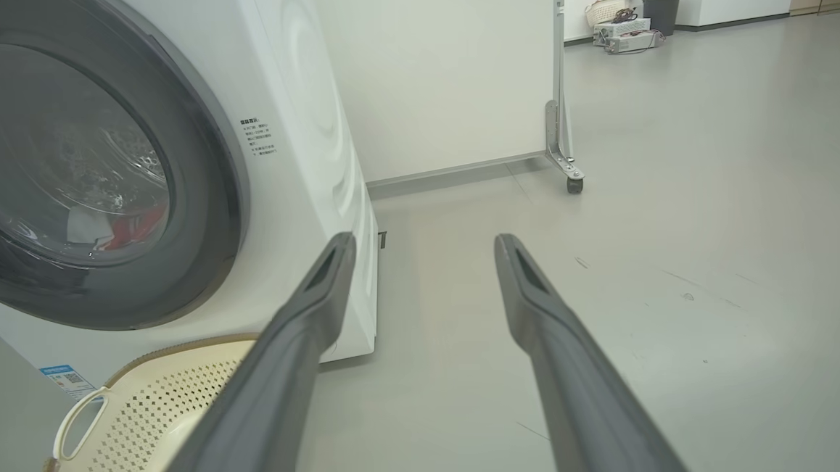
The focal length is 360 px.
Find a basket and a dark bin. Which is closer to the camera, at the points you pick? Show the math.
Basket: at (600, 12), depth: about 266.2 cm
Dark bin: at (661, 3), depth: about 229.9 cm
Compare the depths: 229.9 < 266.2
Closer: dark bin
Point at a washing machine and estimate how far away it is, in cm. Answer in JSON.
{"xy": [100, 52], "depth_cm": 32.8}
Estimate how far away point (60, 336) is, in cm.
54.3
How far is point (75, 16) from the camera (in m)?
0.30
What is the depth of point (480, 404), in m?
0.56
